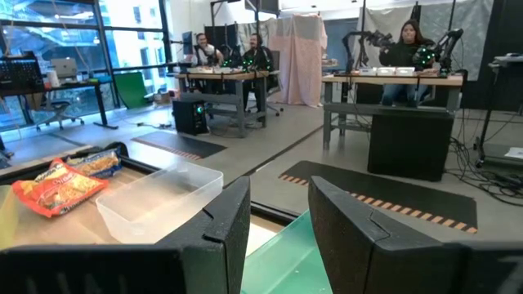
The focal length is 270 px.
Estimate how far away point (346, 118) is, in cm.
354.2
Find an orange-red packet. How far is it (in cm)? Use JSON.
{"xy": [60, 188], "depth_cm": 51.5}
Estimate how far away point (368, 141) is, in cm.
344.3
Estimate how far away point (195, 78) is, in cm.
346.7
